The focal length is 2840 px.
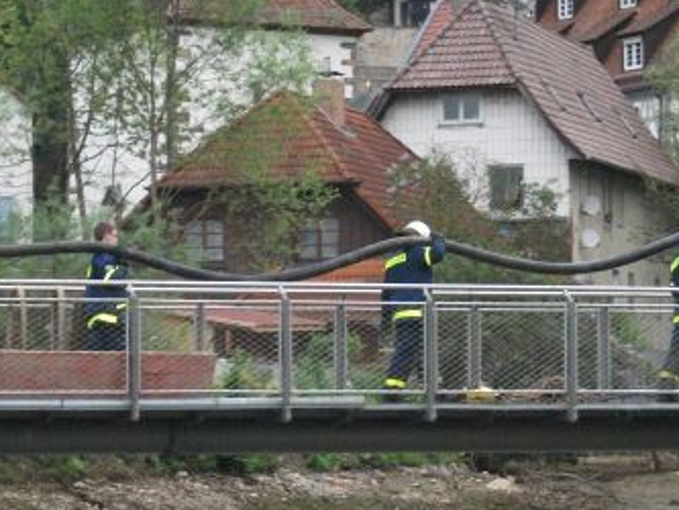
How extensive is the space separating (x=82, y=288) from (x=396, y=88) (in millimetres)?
47277

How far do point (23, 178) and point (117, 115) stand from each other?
14.9 ft

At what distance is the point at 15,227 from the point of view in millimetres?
43470

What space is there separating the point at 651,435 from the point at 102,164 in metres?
46.4

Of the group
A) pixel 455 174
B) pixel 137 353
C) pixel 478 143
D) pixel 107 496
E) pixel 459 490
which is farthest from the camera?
pixel 478 143

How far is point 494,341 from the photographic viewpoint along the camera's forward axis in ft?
81.5

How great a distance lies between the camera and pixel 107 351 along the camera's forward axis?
23.7 meters

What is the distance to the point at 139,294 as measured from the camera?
24.4 metres

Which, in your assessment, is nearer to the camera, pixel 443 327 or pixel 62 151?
pixel 443 327

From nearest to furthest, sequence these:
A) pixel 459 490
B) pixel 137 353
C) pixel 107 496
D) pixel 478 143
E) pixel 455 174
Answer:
pixel 137 353 → pixel 107 496 → pixel 459 490 → pixel 455 174 → pixel 478 143

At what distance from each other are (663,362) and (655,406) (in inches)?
31.3

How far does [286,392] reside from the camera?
77.7 ft

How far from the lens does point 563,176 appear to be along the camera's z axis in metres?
67.7

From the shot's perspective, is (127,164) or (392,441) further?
(127,164)

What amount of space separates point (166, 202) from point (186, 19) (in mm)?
7449

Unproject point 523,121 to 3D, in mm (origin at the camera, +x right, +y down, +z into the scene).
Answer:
(4479, -3261, 69416)

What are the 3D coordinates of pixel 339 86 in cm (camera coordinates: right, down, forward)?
(0, -400, 6757)

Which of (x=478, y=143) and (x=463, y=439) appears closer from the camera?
(x=463, y=439)

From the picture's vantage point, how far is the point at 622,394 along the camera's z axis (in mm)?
24713

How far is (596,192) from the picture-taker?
6933 centimetres

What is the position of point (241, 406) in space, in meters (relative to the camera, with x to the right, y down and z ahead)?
(-0.82, 1.27, 23.65)

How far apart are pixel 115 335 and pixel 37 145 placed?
124 feet

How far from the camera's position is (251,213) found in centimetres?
6035
